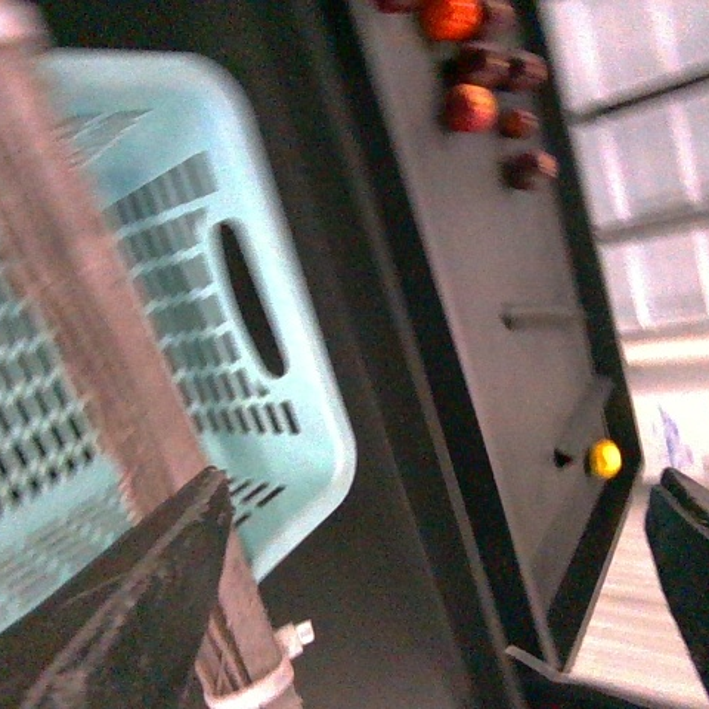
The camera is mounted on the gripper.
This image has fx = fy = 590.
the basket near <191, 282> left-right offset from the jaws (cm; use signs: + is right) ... -14
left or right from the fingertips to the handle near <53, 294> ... left
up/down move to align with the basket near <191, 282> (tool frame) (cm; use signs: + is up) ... -9
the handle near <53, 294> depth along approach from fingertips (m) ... 0.07
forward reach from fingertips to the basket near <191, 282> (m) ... 0.30
